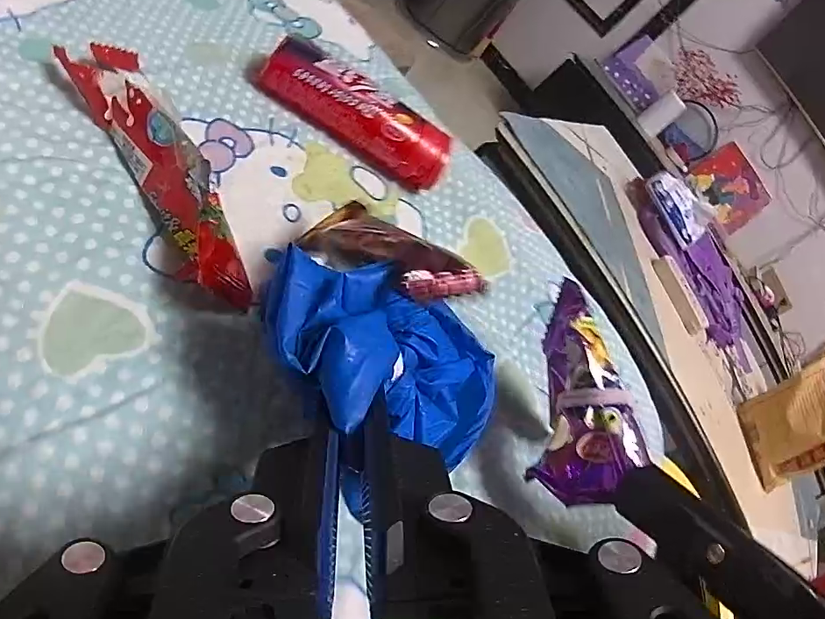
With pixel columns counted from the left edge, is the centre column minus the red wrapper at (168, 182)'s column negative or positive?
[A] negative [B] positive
[B]
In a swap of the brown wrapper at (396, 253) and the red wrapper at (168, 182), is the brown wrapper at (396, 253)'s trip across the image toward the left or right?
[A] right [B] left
[B]
